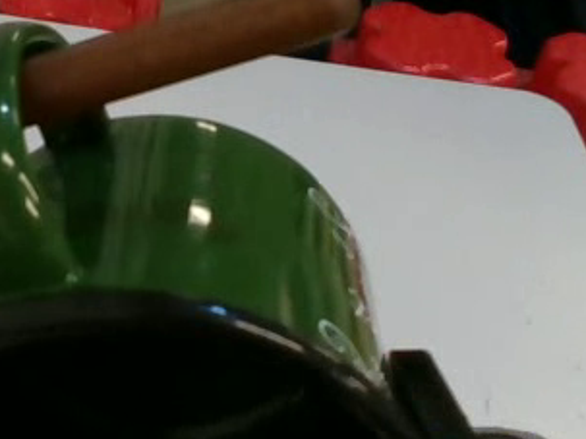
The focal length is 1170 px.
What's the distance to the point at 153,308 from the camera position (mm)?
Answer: 140 mm
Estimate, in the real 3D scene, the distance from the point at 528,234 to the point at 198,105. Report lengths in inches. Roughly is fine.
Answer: 8 in
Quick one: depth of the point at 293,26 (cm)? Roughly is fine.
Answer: 15 cm
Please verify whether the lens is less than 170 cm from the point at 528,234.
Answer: yes
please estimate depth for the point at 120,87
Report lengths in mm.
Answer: 157 mm
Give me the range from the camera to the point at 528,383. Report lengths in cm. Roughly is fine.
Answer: 57 cm
